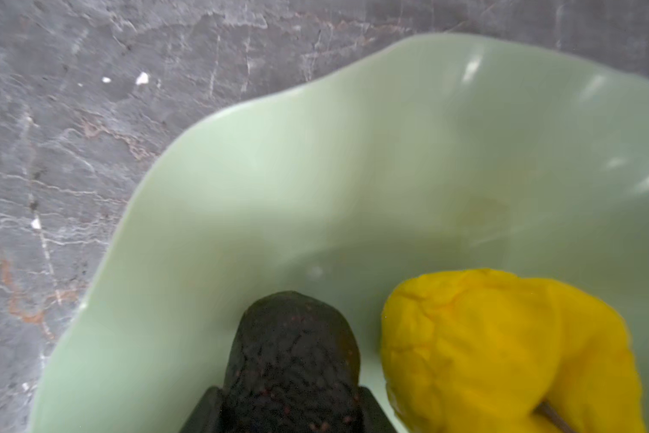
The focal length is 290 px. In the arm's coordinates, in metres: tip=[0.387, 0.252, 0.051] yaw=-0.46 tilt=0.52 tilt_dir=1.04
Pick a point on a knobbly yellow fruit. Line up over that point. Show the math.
Knobbly yellow fruit: at (494, 341)
Where the gripper would land: (297, 400)
Offset right in the picture: about 0.053 m
Offset up in the picture: about 0.023 m
Picture right, in the arm's axes = (cos(yaw), sin(yaw)) = (cos(-0.46), sin(-0.46)) = (0.896, -0.444)
Picture up, in the arm's axes = (-sin(yaw), cos(yaw)) = (0.444, 0.896)
Move = offset right * picture right + offset up * picture up = 0.053 * (0.896, -0.444) + 0.023 * (0.444, 0.896) = (0.058, -0.003) m
New position = tip + move = (0.387, 0.252) + (0.058, -0.003) = (0.445, 0.249) m
Distance to move = sqrt(0.058^2 + (-0.003)^2) = 0.058 m
Lined up already (within 0.02 m)? 0.058 >= 0.02, so no
